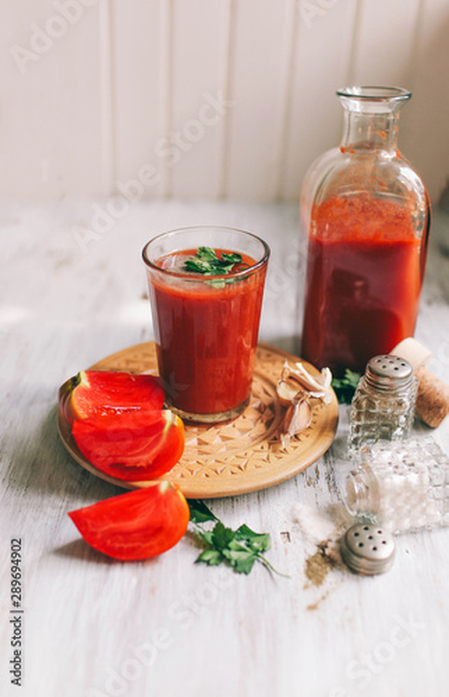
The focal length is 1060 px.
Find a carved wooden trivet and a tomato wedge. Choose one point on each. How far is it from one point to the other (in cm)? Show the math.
Carved wooden trivet: pixel (232, 439), depth ≈ 67.7 cm
Tomato wedge: pixel (135, 522), depth ≈ 60.4 cm
Offset in the image plane ≈ 6.9 cm
Depth offset = 67.7 − 60.4 = 7.3 cm
Distance = √(offset in the image plane² + depth offset²) = √(6.9² + 7.3²) = 10.0 cm
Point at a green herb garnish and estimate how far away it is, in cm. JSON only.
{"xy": [229, 542], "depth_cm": 60.9}
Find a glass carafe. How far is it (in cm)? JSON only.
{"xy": [363, 237], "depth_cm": 71.5}
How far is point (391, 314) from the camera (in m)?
0.74
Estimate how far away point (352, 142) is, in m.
0.72
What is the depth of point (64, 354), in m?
0.80
